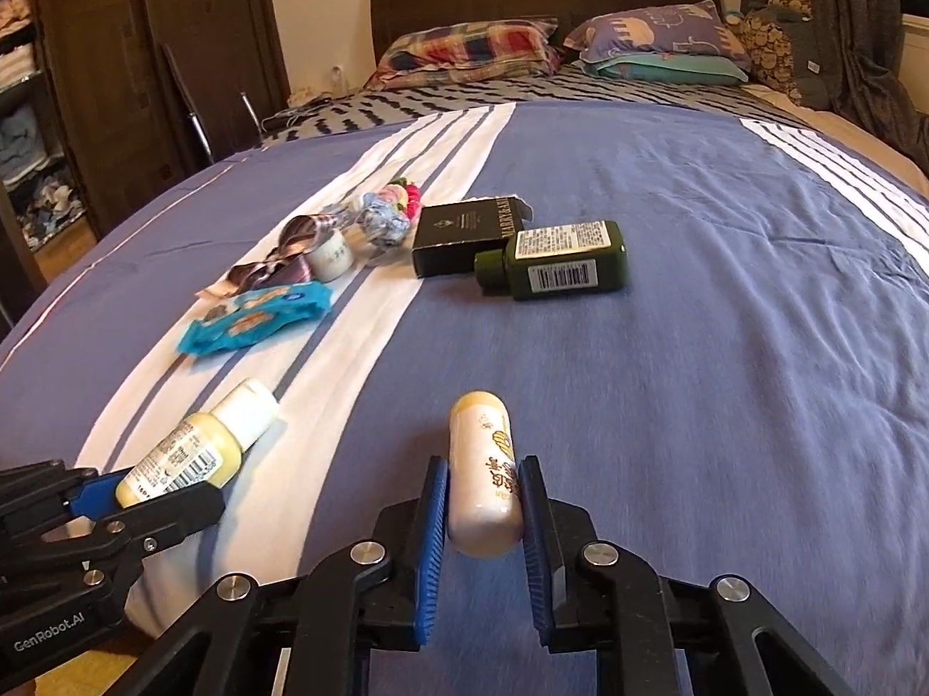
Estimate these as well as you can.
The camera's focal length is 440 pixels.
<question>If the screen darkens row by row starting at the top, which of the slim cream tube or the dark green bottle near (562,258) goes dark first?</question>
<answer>the dark green bottle</answer>
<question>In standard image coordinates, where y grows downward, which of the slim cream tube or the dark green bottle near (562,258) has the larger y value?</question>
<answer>the slim cream tube</answer>
